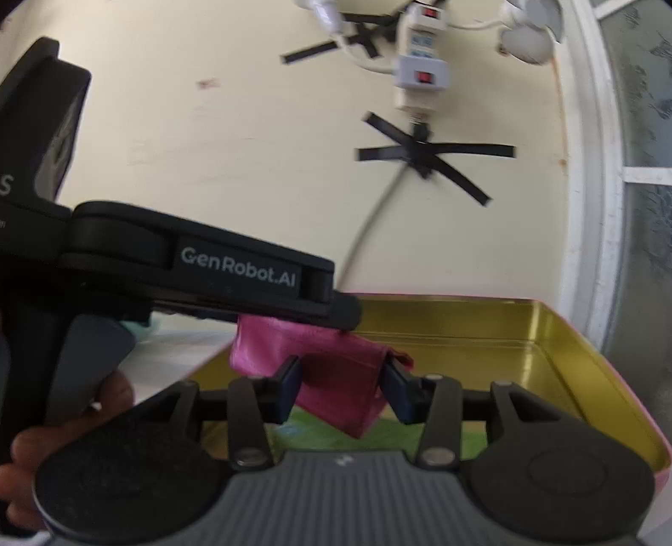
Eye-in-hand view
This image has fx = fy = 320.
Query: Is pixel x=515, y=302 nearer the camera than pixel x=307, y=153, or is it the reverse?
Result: pixel x=515, y=302
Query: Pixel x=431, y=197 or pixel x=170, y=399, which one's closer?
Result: pixel x=170, y=399
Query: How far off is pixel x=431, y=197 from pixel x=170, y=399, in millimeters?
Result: 410 mm
